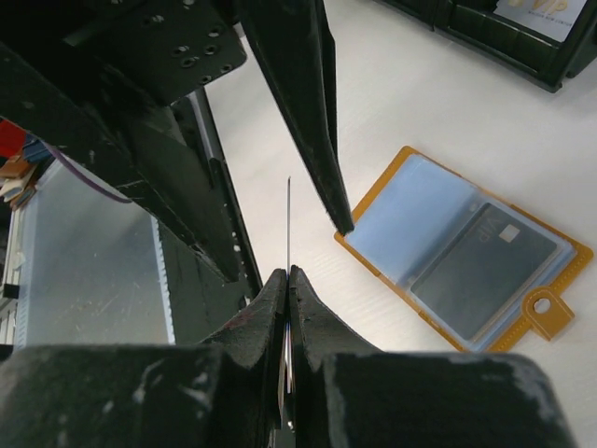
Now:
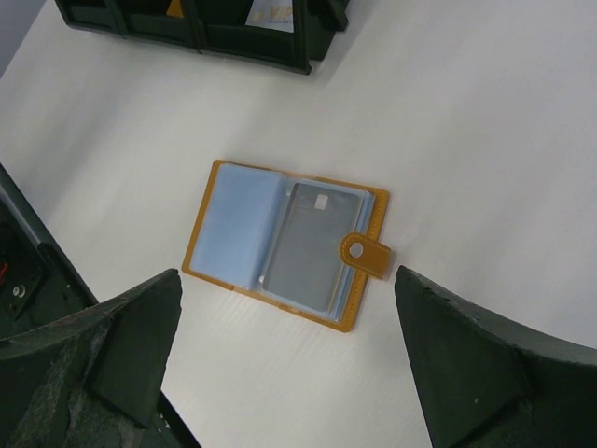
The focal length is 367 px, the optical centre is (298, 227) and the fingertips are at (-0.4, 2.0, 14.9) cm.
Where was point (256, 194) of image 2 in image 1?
[439, 197]
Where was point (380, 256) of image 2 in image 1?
[561, 319]
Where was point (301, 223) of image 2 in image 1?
[477, 245]
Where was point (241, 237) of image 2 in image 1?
[407, 232]
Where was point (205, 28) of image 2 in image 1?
[453, 7]
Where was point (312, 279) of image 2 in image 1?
[467, 304]
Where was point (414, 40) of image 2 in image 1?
out of view
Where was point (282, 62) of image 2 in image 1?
[528, 70]
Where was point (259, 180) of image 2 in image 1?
[447, 184]
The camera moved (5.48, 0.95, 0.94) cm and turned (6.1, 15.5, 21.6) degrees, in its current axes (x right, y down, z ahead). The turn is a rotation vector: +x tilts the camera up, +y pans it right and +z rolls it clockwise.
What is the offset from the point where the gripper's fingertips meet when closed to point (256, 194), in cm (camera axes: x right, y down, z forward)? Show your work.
Match in image 1: (439, 197)
Lens distortion: small
Without the rotation = (439, 197) rotated by (-6.1, -15.5, -21.6) degrees = (323, 207)
Parallax in x = 323 - 256 = 67 px
Pixels from centre = 323 - 298 = 25 px
Depth = (focal length * move right - pixels from centre * move ahead) / parallax = (367 * 5.48 - 25 * 0.94) / 67 = (2011.16 - 23.5) / 67 = 1987.66 / 67 = 29.7 cm
Right of the camera = (x - centre x) * depth / focal length = (256 - 298) * 29.7 / 367 = -3.4 cm
Down from the camera = (y - centre y) * depth / focal length = (194 - 227) * 29.7 / 367 = -2.7 cm
Offset = (right, down, depth) - fingertips = (-3.4, -2.7, 29.7) - (-0.4, 2.0, 14.9) = (-3.0, -4.7, 14.8) cm
Is that point where the fingertips would close? no
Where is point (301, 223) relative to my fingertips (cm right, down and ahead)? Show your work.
Match in image 1: (477, 245)
Lens distortion: small
Without the rotation = (477, 245) rotated by (-6.1, -15.5, -21.6) degrees = (370, 236)
Parallax in x = 370 - 301 = 69 px
Pixels from centre = 370 - 298 = 72 px
Depth = (focal length * move right - pixels from centre * move ahead) / parallax = (367 * 5.48 - 72 * 0.94) / 69 = (2011.16 - 67.68) / 69 = 1943.48 / 69 = 28.2 cm
Right of the camera = (x - centre x) * depth / focal length = (301 - 298) * 28.2 / 367 = 0.2 cm
Down from the camera = (y - centre y) * depth / focal length = (223 - 227) * 28.2 / 367 = -0.3 cm
Offset = (right, down, depth) - fingertips = (0.2, -0.3, 28.2) - (-0.4, 2.0, 14.9) = (0.6, -2.3, 13.3) cm
Is that point where the fingertips would close? no
